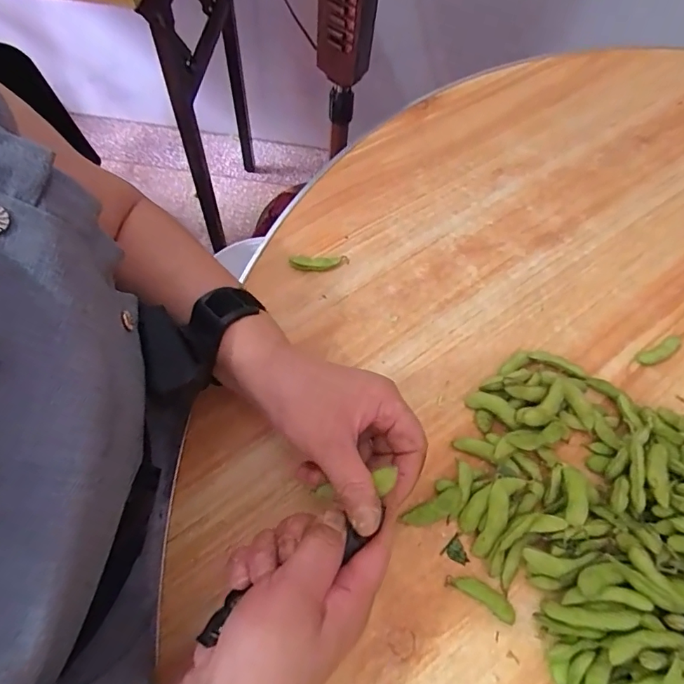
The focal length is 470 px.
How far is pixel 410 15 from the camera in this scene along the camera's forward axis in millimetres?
1467

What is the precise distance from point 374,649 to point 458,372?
21.1 centimetres

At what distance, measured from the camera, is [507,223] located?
0.47 meters

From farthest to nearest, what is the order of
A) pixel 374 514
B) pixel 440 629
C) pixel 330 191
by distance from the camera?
pixel 330 191, pixel 440 629, pixel 374 514

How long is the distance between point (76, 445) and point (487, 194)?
442 millimetres

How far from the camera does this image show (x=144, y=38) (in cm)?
136.0

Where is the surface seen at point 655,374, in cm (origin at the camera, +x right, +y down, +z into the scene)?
(27.1, 2.8, 40.5)

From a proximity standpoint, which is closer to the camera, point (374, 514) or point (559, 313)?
point (374, 514)

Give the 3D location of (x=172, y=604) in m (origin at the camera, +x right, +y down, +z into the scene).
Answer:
(-0.113, 0.174, 0.311)

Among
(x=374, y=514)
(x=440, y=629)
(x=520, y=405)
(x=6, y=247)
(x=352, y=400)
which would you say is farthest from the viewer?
(x=520, y=405)

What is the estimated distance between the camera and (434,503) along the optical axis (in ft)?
1.10

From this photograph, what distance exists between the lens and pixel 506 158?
52.1cm

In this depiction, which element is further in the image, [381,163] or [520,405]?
[381,163]

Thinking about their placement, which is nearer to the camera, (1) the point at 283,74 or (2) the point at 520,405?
(2) the point at 520,405

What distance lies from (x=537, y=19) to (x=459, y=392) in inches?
52.66

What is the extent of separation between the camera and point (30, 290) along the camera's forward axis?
8.24 inches

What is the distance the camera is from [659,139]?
540mm

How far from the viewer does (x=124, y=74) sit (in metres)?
1.45

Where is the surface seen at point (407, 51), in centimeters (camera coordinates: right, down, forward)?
(21.9, -96.2, 155.7)

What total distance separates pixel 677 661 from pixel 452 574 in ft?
0.43

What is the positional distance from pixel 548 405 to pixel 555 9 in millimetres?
1331

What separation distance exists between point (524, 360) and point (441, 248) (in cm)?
13.6

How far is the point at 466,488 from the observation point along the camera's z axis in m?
0.34
